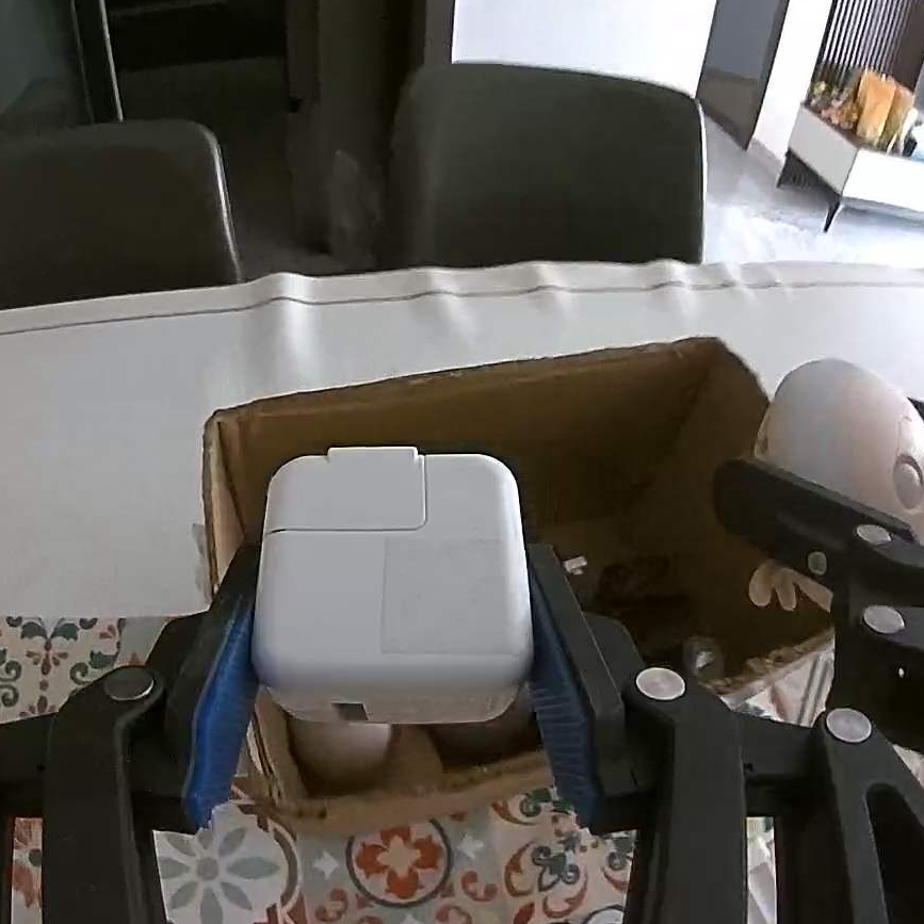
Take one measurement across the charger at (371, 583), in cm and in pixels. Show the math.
Physical span ≈ 4.2 cm
Edge pixels: (258, 580), (528, 589)
Span in pixels = √((528 − 258)² + (589 − 580)²) = 270 px
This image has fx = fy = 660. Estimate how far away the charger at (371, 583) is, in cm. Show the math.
Distance = focal length × physical span / span in pixels = 660 × 4.2 / 270 = 10.3 cm
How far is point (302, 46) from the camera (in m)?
1.38
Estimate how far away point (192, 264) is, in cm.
56.5
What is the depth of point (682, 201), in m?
0.71
